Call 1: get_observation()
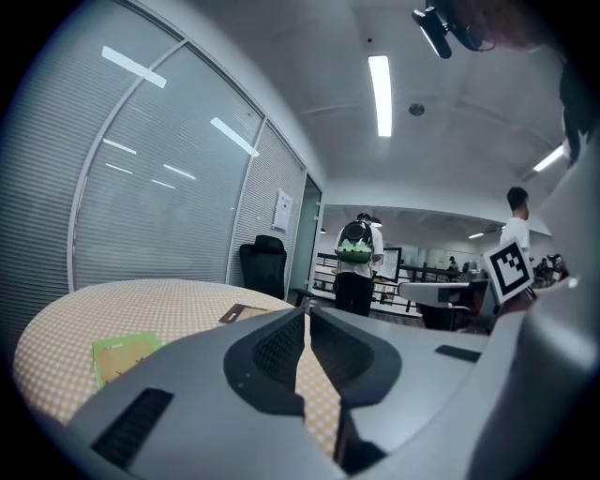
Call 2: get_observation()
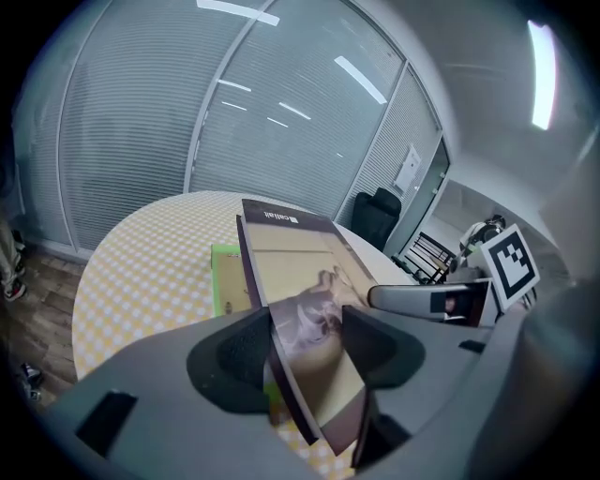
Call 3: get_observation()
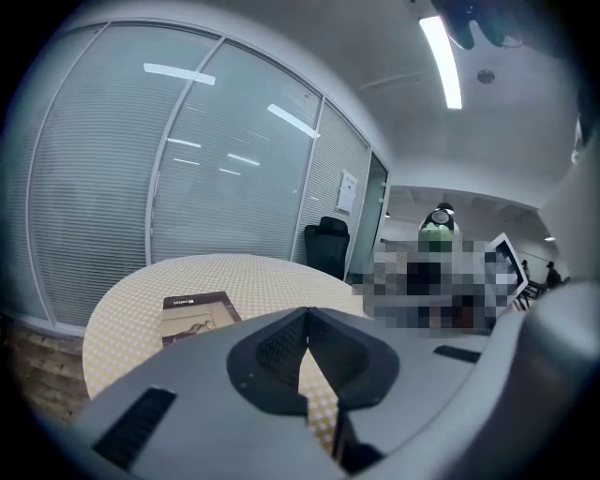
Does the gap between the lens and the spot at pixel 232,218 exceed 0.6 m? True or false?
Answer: true
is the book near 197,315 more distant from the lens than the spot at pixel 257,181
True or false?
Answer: false
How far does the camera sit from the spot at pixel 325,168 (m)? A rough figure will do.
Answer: ~1.3 m
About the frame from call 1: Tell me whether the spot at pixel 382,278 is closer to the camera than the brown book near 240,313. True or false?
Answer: false
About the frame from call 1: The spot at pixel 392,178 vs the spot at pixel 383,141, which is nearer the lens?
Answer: the spot at pixel 383,141
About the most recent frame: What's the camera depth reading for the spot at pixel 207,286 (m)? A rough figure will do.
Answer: ~0.4 m
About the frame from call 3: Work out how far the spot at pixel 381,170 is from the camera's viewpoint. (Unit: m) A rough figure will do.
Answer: ~2.4 m
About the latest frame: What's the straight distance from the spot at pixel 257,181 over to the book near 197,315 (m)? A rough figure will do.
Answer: ~0.9 m
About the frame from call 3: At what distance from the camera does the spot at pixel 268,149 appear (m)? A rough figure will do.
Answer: ~0.9 m
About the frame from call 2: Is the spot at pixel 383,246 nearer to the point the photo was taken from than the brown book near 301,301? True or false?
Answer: false
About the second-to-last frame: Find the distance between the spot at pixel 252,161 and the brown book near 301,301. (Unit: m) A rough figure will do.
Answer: ~0.8 m
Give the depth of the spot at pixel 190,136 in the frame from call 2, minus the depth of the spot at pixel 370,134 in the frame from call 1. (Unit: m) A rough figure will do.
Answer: -1.6 m
